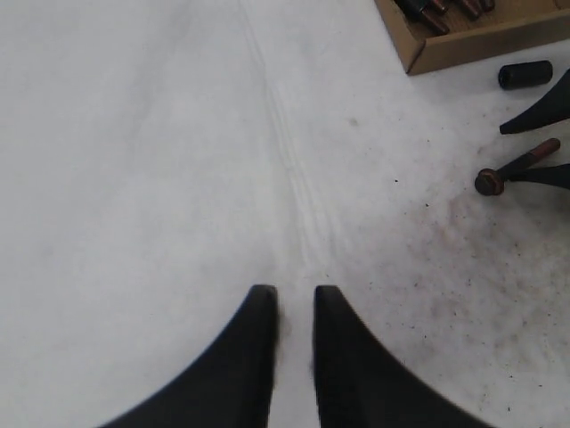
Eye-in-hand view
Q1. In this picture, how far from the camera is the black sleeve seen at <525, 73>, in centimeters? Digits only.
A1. 33.0

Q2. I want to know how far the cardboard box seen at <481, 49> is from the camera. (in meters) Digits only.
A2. 0.337

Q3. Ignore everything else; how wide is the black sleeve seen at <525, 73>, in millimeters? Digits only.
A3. 19

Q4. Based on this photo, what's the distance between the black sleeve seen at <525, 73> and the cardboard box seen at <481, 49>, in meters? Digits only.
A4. 0.036

